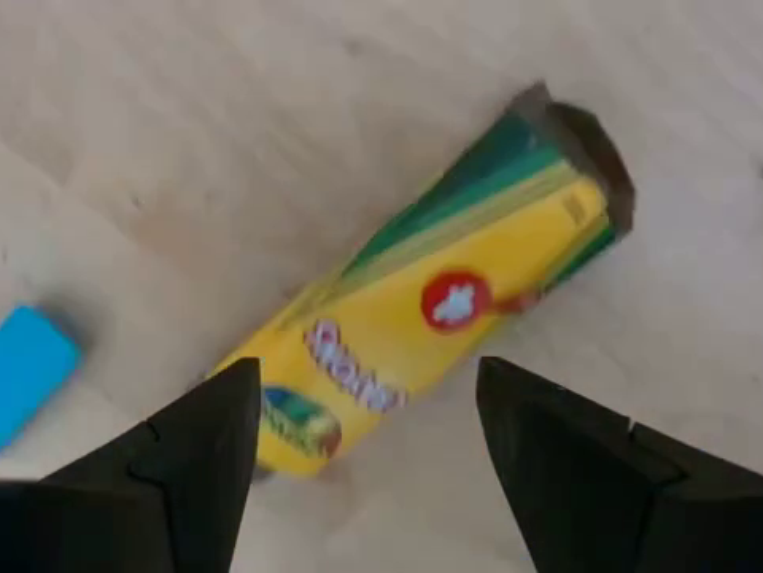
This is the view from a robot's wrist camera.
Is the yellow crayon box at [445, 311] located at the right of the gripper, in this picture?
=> yes
